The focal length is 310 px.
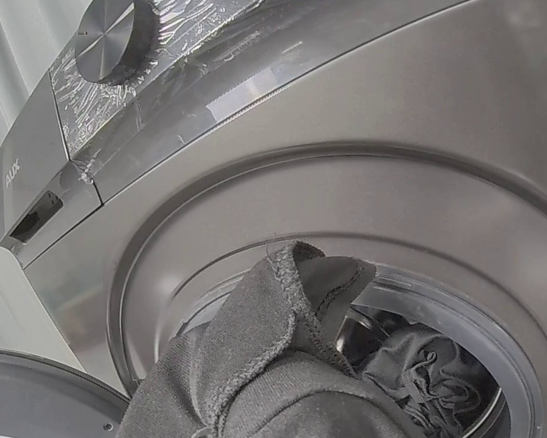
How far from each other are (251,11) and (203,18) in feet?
0.084

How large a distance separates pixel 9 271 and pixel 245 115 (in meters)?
1.718

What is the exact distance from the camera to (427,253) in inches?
6.45

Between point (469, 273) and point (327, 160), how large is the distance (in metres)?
0.099

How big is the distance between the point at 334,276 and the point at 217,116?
0.104 meters

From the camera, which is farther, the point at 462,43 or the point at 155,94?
the point at 155,94

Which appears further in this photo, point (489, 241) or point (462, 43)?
point (489, 241)

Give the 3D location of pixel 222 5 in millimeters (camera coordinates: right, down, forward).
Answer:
(-22, -105, 139)

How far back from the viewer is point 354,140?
0.492 feet

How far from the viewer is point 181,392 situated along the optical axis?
3.42 inches

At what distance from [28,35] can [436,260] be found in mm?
1294

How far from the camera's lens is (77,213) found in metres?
0.228

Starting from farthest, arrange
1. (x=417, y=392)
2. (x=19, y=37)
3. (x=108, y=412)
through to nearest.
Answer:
1. (x=19, y=37)
2. (x=417, y=392)
3. (x=108, y=412)

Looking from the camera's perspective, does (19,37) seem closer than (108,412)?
No

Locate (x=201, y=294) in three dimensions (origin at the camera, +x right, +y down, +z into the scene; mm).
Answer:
(-54, 56, 227)

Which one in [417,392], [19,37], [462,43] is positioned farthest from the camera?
[19,37]

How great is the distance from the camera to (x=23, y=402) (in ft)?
0.690

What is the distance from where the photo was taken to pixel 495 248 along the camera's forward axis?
0.485 ft

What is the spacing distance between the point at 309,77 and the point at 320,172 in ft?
0.157

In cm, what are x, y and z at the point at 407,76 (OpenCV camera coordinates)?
(6.0, -6.4, 13.2)

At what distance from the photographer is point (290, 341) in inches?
3.40

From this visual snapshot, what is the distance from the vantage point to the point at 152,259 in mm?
233

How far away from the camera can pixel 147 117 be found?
0.581 feet
